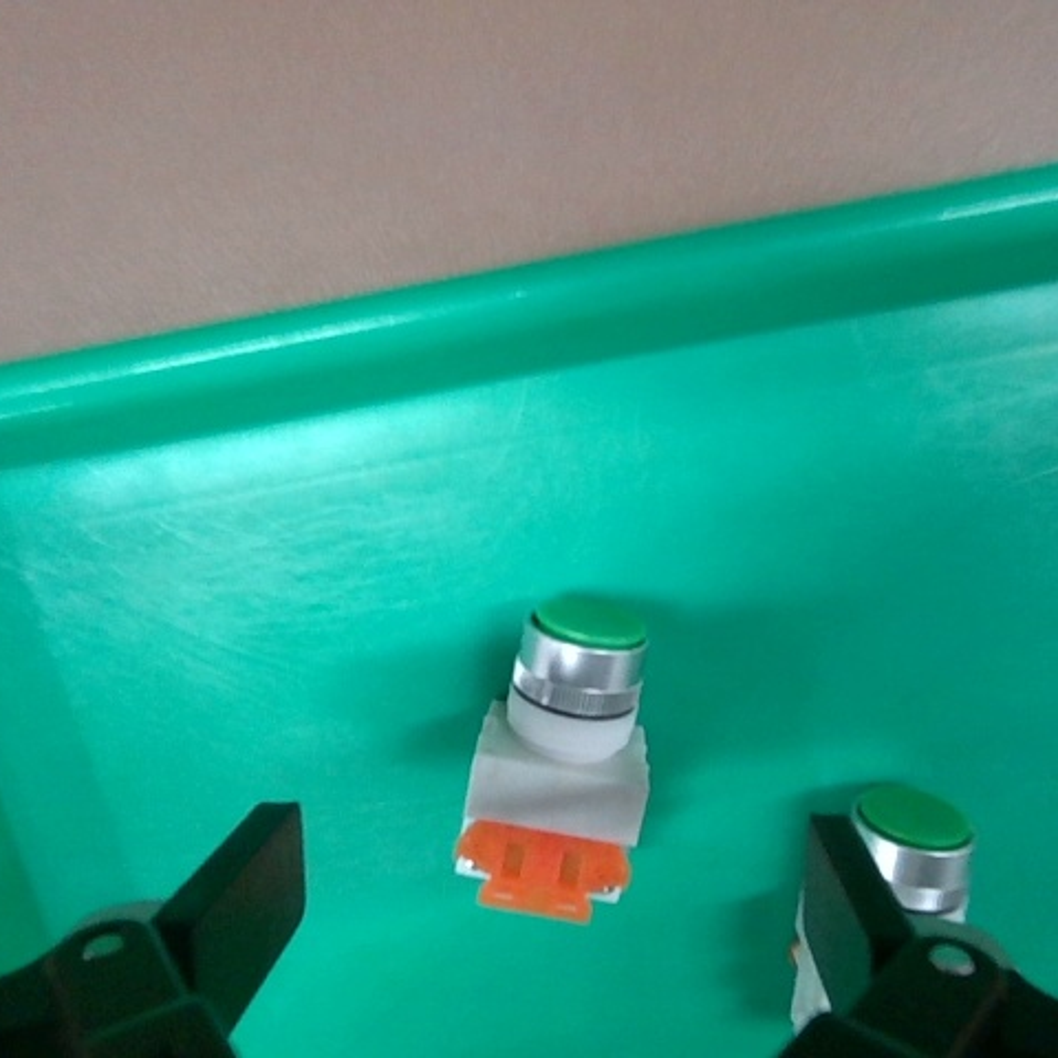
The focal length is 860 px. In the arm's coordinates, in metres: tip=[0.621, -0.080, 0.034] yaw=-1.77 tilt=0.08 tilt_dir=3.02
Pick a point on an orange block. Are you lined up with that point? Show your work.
Orange block: at (545, 867)
Going straight down, the gripper lands at: (557, 833)
Error right in the image ≈ -0.003 m
Error up in the image ≈ -0.008 m
Image right, in the arm's axes = (cos(yaw), sin(yaw)) = (cos(-1.77), sin(-1.77)) = (-0.198, -0.980)
Image up, in the arm's axes = (-sin(yaw), cos(yaw)) = (0.980, -0.198)
Move = error right * image right + error up * image up = -0.003 * (-0.198, -0.980) + (-0.008) * (0.980, -0.198) = (-0.007, 0.005) m
Target = tip + move = (0.621, -0.080) + (-0.007, 0.005) = (0.614, -0.075) m
Distance to move = sqrt((-0.007)^2 + 0.005^2) = 0.009 m
Lined up (within 0.02 m)? 0.009 < 0.02, so yes
